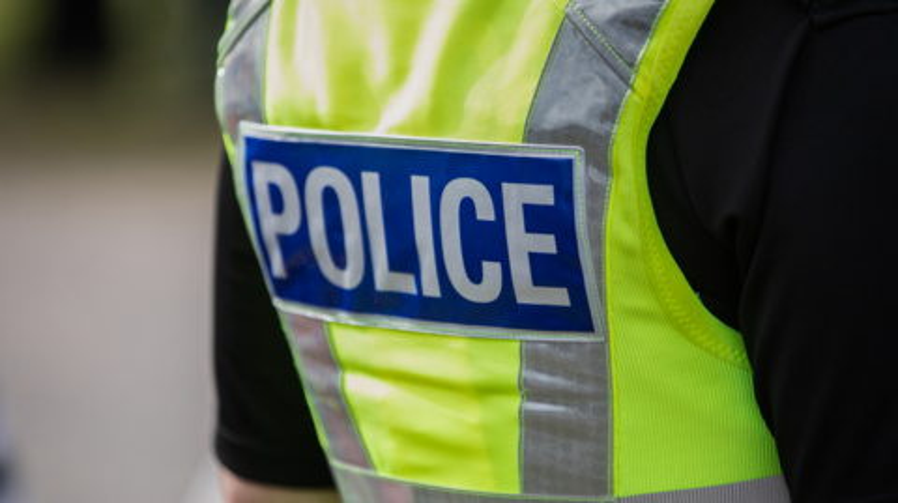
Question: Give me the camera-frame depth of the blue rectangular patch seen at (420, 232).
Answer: 92.0 cm

